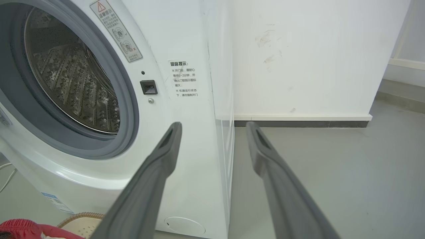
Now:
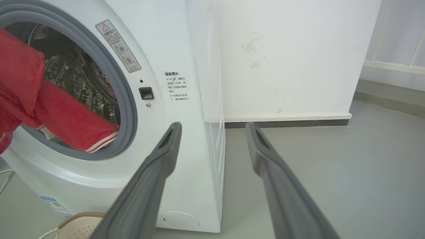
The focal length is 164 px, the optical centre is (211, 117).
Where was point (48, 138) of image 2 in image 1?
[46, 134]
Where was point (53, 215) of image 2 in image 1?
[55, 212]
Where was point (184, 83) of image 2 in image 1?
[193, 76]
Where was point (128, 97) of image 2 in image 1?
[128, 91]
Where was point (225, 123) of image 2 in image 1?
[235, 121]
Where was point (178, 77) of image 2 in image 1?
[186, 68]
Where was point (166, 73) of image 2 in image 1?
[171, 63]
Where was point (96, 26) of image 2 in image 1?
[90, 5]
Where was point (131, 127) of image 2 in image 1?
[133, 125]
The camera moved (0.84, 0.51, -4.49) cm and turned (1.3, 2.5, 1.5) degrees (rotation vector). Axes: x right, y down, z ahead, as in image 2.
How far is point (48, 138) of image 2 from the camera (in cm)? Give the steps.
In image 1: (46, 134)
Lens distortion: too large to triangulate
Estimated depth ≈ 39.3 cm
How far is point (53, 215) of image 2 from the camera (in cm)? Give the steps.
In image 1: (55, 212)
Lens distortion: too large to triangulate
Estimated depth ≈ 61.5 cm
